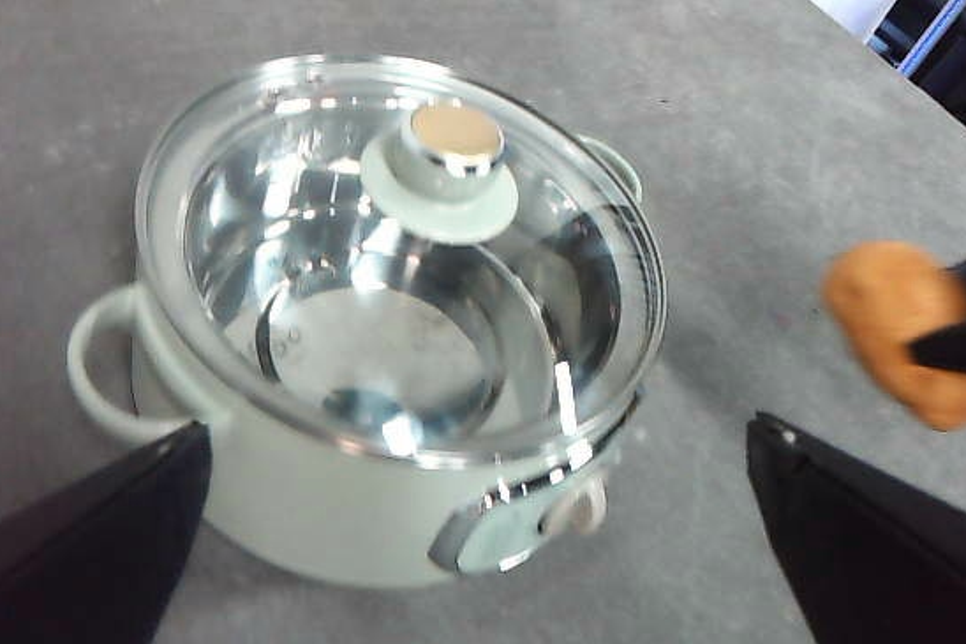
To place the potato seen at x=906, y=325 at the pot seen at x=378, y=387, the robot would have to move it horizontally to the left in the image.
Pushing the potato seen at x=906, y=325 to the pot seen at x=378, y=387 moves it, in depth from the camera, farther
